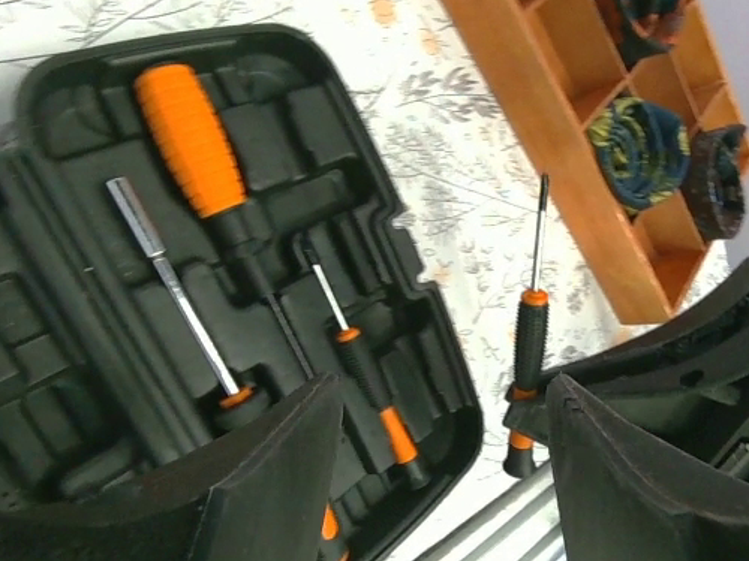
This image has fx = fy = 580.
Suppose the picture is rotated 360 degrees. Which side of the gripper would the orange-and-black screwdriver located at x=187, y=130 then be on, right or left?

Left

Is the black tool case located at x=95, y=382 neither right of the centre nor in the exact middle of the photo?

Yes

